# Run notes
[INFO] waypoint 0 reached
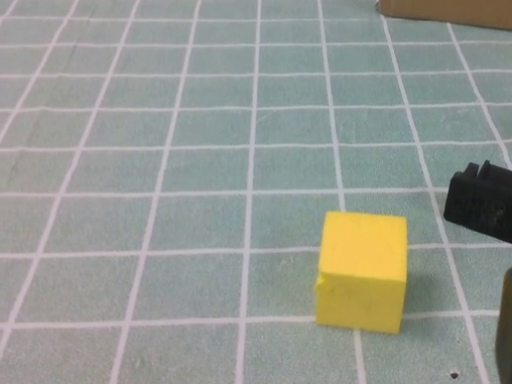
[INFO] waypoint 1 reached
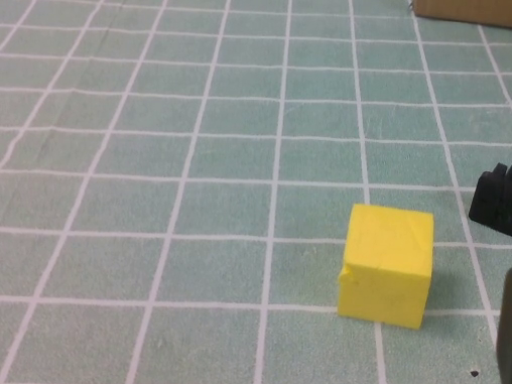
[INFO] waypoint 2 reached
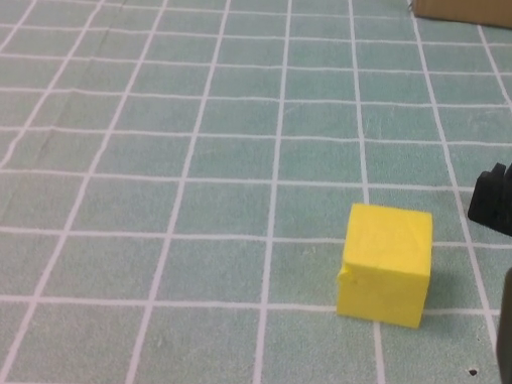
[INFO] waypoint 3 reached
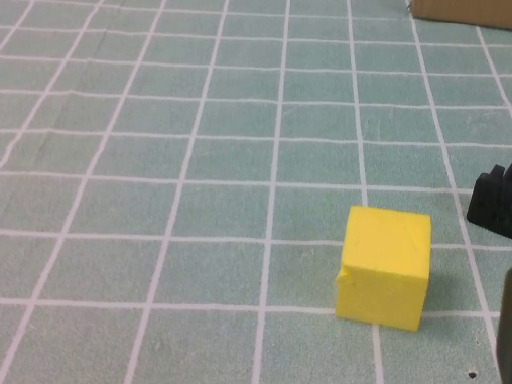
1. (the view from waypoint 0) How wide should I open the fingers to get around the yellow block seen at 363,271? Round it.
3 cm wide.
